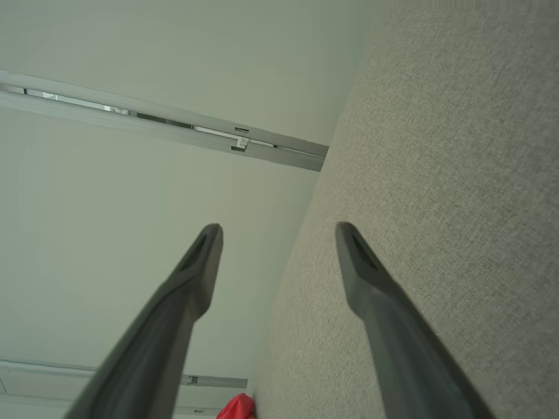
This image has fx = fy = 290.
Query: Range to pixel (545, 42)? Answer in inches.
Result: 5.4 inches
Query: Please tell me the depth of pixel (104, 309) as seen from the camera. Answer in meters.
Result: 0.791 meters
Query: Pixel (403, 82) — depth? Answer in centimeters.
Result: 24.6 centimeters
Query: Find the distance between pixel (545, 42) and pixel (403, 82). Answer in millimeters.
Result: 113 millimeters
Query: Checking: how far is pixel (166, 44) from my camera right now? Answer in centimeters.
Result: 53.6 centimeters
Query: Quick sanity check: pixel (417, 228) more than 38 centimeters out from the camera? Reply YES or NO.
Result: NO
